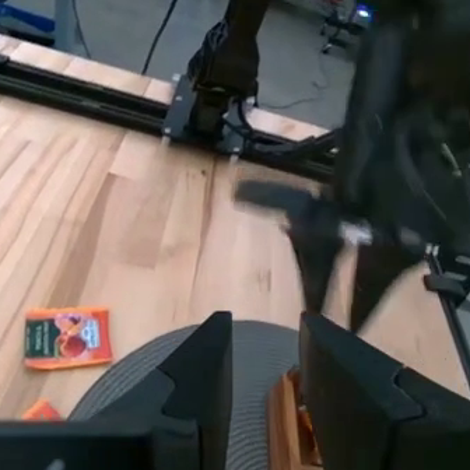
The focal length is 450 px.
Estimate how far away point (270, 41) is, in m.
3.574
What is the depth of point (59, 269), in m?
0.477
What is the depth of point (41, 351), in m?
0.404
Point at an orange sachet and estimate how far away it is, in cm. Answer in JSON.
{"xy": [69, 330], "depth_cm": 42.4}
